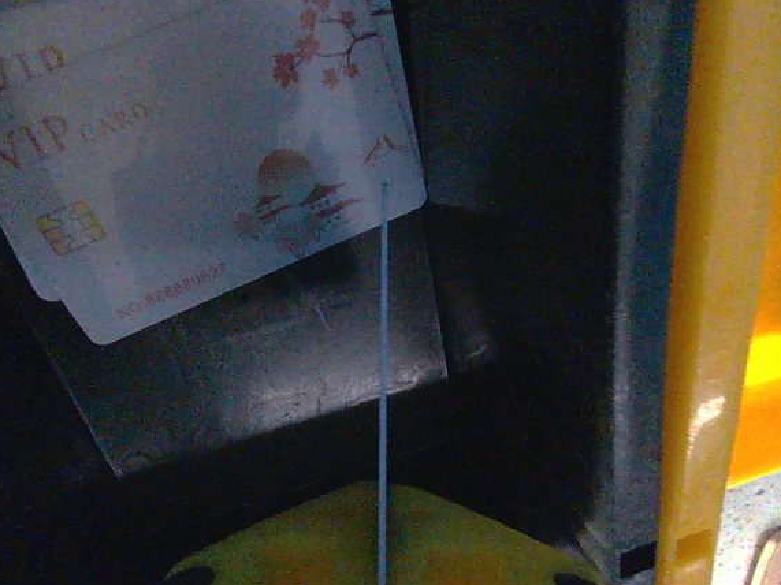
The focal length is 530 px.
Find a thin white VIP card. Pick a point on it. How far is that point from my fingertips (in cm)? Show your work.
Where the fingertips would meet: at (382, 514), depth: about 9.3 cm
Thin white VIP card: at (203, 155), depth: about 11.6 cm
Ahead = object depth - fingertip depth = 11.6 - 9.3 = 2.3 cm
Right of the fingertips: about -3.9 cm
Down from the fingertips: about -7.0 cm
Straight-line distance = sqrt(ahead^2 + right^2 + down^2) = sqrt(2.3^2 + (-3.9)^2 + (-7.0)^2) = 8.3 cm
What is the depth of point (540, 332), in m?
0.094
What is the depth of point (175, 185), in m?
0.118
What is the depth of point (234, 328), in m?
0.138
